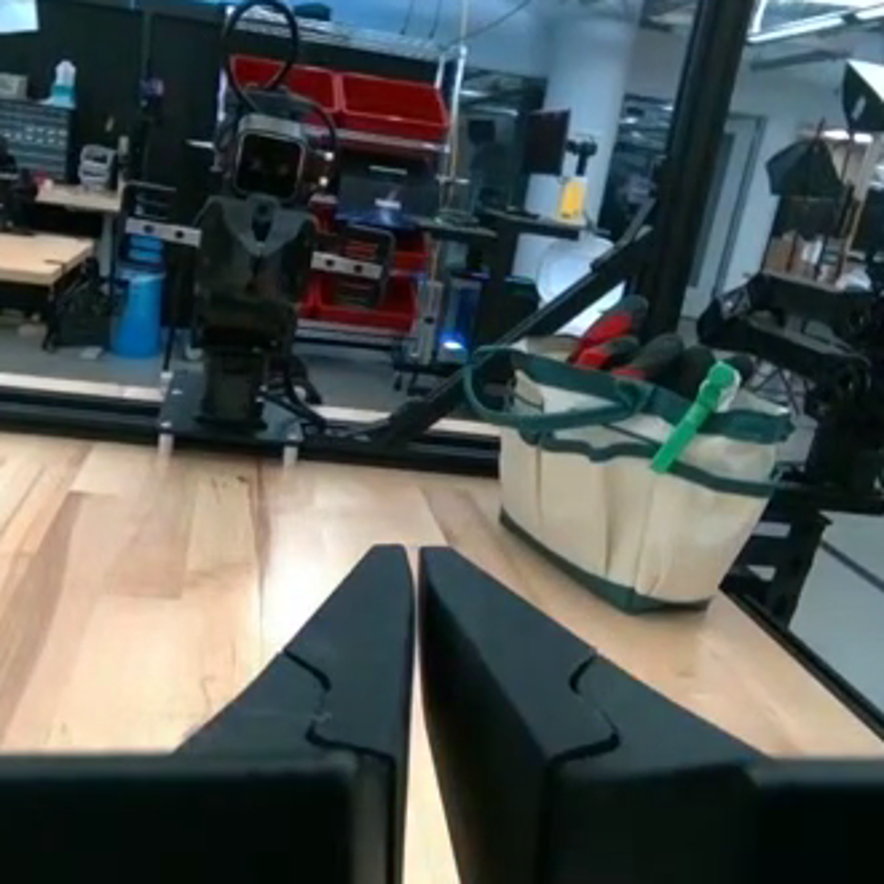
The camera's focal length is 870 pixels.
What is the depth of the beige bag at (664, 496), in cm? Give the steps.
Actual size: about 17.8 cm
Edge pixels: (502, 465), (760, 515)
Size in pixels = sqrt((760 - 502)^2 + (515 - 465)^2) = 263 px
Distance = focal length * actual size / size in pixels = 870 * 17.8 / 263 = 58.9 cm
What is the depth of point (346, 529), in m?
0.65
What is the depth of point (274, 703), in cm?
6.7
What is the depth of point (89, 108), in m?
4.62
